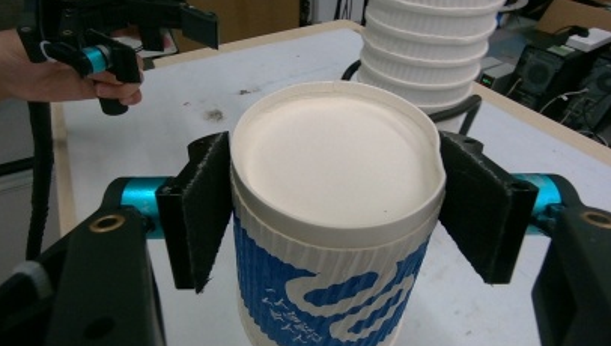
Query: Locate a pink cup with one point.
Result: No pink cup visible
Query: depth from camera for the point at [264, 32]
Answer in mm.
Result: 1994 millimetres
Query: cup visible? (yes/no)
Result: Yes
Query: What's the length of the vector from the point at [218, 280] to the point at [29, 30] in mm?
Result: 207 millimetres
